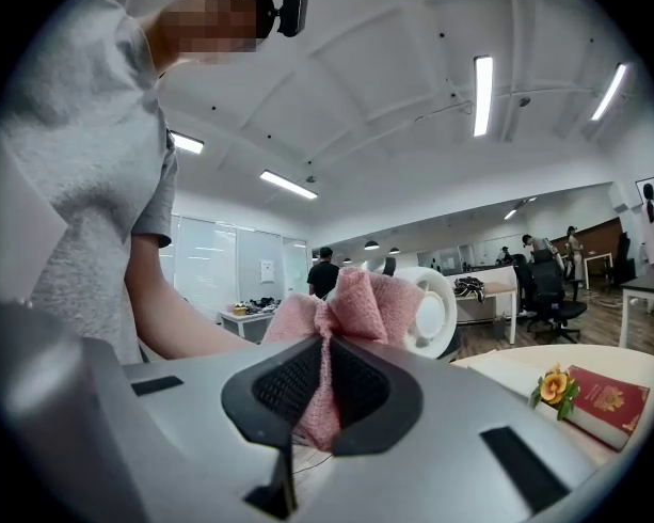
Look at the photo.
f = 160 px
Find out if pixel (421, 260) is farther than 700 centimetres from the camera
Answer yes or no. no
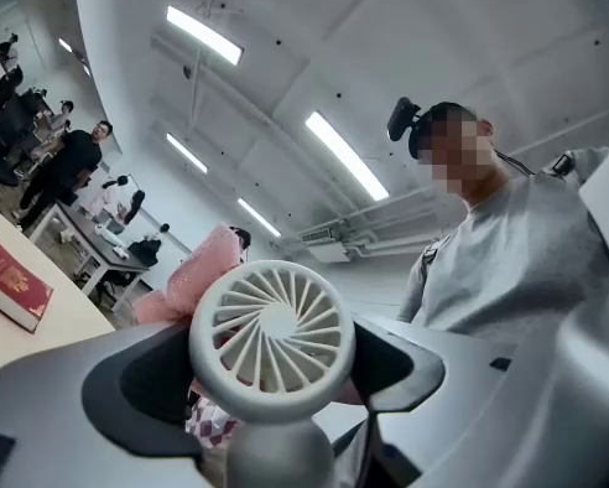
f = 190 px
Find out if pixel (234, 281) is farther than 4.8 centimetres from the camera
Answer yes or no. yes
